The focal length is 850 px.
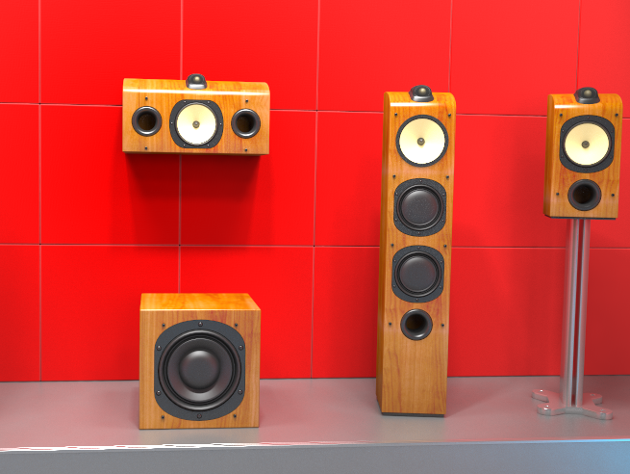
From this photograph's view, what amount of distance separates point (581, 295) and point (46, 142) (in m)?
1.90

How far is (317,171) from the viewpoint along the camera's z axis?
3169 mm

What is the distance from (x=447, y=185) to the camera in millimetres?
2698

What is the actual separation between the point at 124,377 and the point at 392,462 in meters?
1.12

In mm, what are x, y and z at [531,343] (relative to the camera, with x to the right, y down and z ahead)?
(834, 411, 3372)

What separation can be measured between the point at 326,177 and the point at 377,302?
511mm

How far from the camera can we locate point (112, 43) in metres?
2.99

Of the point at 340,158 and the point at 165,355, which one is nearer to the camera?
the point at 165,355

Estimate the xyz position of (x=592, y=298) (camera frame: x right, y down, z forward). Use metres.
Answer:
(1.07, 0.24, 3.41)

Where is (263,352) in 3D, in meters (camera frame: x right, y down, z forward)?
(-0.19, 0.43, 3.18)

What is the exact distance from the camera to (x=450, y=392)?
3082mm

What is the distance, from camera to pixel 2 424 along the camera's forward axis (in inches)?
98.6

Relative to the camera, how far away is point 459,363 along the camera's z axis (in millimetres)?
3324

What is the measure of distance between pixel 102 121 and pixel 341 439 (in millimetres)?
1406

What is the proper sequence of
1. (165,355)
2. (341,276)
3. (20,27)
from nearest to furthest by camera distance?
(165,355), (20,27), (341,276)

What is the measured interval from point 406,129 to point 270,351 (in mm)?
1013

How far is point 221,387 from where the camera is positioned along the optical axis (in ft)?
8.33

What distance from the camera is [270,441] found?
244cm

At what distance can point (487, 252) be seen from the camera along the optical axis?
3.31 meters

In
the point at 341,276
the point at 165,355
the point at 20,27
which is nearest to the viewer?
the point at 165,355

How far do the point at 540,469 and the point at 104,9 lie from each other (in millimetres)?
2090

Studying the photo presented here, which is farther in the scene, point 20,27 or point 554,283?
point 554,283
